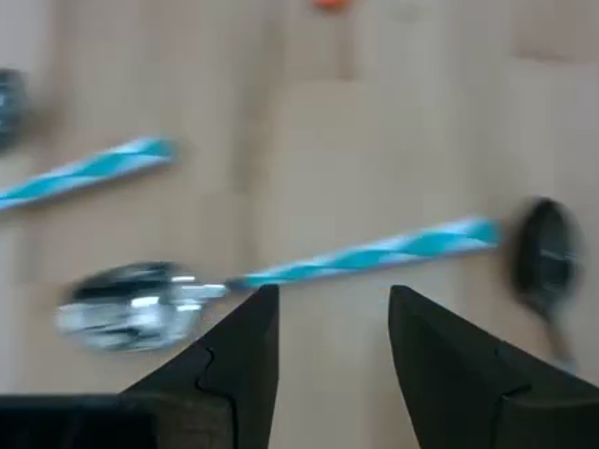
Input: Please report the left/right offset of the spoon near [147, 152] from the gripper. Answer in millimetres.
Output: 86 millimetres to the left, more or less.
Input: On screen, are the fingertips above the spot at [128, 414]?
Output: Yes.
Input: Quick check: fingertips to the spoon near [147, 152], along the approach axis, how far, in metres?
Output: 0.126 metres.
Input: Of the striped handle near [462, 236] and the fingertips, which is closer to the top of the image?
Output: The striped handle near [462, 236] is nearer the top of the image than the fingertips.
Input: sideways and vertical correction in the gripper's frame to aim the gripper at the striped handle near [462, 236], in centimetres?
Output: Move the gripper 6.9 centimetres to the right and 2.1 centimetres down.
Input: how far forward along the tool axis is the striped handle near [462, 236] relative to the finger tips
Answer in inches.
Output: About 3.9 inches.
